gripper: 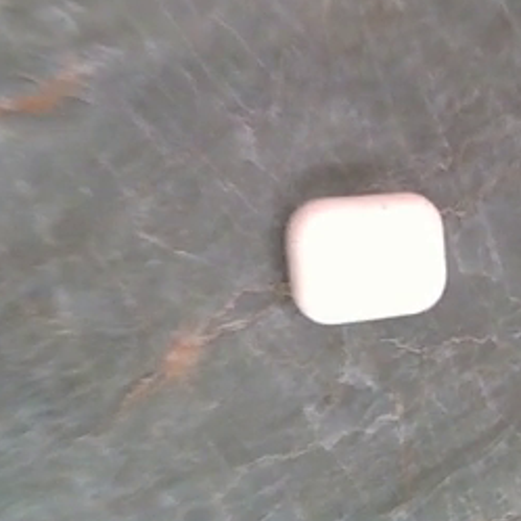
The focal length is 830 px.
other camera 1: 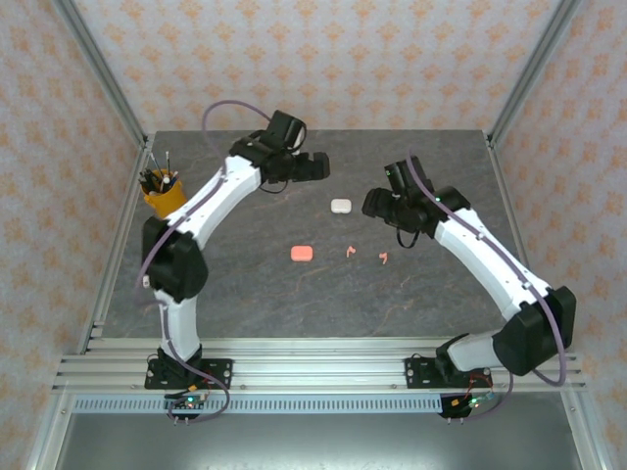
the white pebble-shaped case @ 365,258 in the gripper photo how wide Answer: roughly 2.3 inches
